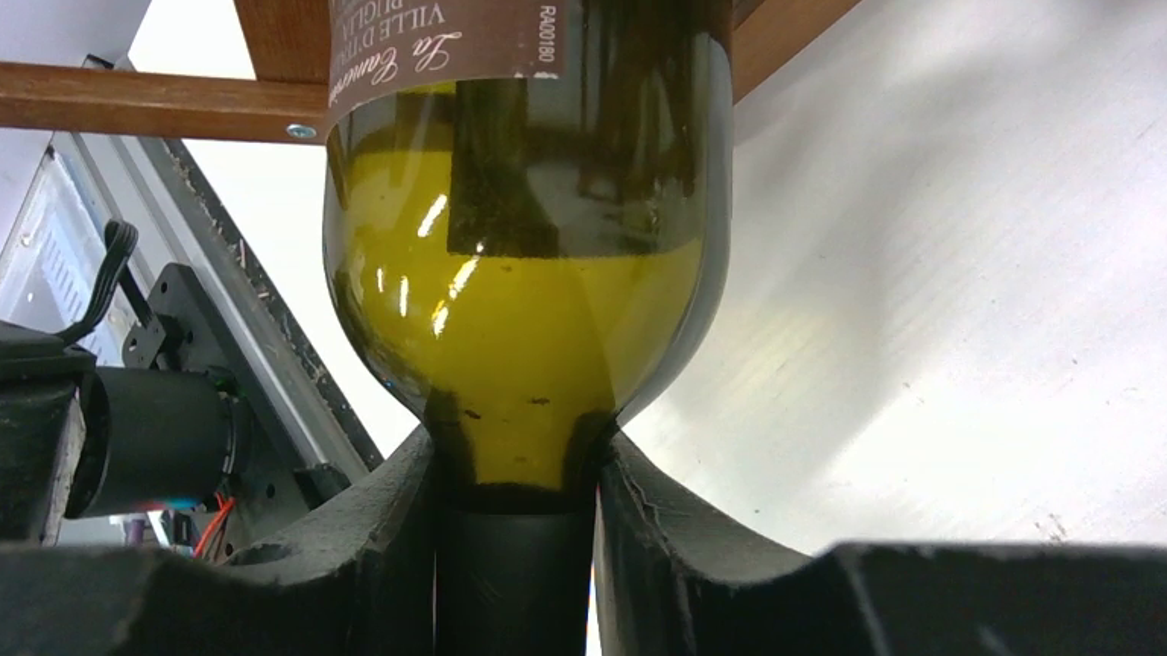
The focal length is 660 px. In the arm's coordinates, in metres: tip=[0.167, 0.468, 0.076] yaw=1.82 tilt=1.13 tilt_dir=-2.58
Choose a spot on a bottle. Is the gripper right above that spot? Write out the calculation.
Bottle: pixel (528, 201)
Going straight down, the gripper lands at: (520, 428)
Gap right in the picture ≈ 0.034 m
Gap up in the picture ≈ 0.031 m
Picture right, in the arm's axes = (cos(yaw), sin(yaw)) = (cos(1.82), sin(1.82)) = (-0.247, 0.969)
Picture up, in the arm's axes = (-sin(yaw), cos(yaw)) = (-0.969, -0.247)
Move = gap right × picture right + gap up × picture up = 0.034 × (-0.247, 0.969) + 0.031 × (-0.969, -0.247) = (-0.038, 0.025) m
New position = tip + move = (0.167, 0.468) + (-0.038, 0.025) = (0.129, 0.493) m
Distance to move = √((-0.038)² + 0.025²) = 0.045 m
Lined up (within 0.02 m)? 0.045 ≥ 0.02, so no
